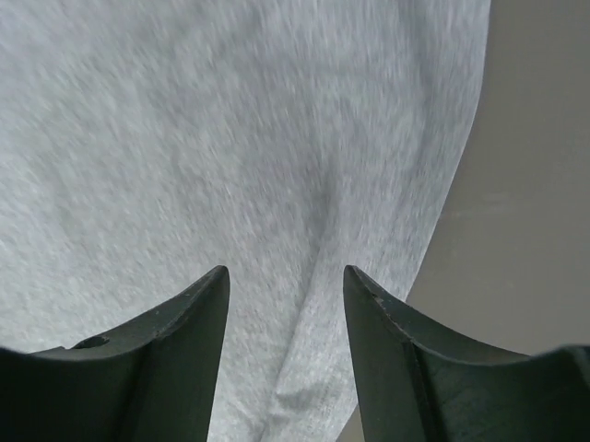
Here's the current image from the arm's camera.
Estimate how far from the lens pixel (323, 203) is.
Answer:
approx. 193 mm
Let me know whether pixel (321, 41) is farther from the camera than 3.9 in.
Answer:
yes
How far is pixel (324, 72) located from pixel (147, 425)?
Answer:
approx. 158 mm
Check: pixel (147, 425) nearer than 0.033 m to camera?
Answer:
no
